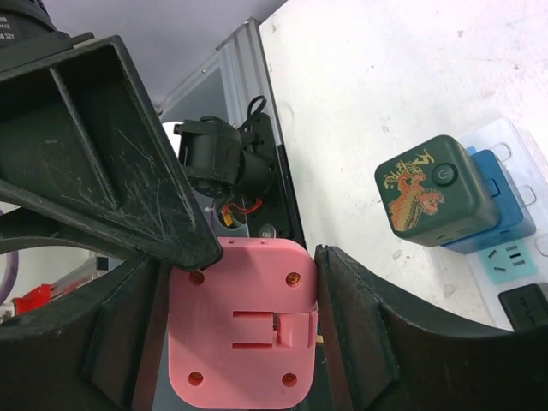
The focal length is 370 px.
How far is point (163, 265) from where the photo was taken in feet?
0.415

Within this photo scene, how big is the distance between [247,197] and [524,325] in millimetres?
343

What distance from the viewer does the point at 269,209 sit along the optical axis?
51.4cm

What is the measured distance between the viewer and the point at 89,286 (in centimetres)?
9.4

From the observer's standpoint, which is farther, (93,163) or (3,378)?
(93,163)

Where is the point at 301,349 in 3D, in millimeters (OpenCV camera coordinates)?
(10, 54, 140)

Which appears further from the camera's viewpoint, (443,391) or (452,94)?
(452,94)

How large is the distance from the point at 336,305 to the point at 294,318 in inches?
1.08

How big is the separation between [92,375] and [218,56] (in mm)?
675

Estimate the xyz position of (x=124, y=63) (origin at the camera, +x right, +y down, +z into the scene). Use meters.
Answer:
(-0.049, -0.046, 0.118)

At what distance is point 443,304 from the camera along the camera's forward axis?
0.360 metres

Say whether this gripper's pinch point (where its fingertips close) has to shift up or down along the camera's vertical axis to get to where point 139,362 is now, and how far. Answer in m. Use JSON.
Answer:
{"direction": "down", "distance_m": 0.026}

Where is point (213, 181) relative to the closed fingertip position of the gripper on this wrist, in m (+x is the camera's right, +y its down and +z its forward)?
(-0.058, -0.045, 0.277)

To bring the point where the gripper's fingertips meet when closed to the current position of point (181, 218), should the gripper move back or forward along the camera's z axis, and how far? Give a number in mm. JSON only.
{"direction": "back", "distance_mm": 31}

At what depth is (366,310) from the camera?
88 millimetres

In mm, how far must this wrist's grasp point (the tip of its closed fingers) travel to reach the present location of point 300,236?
335

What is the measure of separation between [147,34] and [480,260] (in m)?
0.604

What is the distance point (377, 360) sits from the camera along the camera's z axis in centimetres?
8.1

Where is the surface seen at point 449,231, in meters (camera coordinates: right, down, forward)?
(0.115, 0.017, 0.251)

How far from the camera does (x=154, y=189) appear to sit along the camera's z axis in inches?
4.71

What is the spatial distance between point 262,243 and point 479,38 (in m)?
0.376

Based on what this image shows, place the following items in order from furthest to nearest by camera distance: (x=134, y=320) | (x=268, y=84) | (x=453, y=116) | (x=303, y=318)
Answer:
1. (x=268, y=84)
2. (x=453, y=116)
3. (x=303, y=318)
4. (x=134, y=320)

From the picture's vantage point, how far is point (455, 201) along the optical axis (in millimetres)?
230

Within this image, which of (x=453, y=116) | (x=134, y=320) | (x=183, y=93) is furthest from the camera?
(x=183, y=93)

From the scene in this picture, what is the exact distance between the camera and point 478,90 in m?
0.377

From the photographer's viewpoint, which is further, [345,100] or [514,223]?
[345,100]

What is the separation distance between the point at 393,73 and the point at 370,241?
7.83 inches
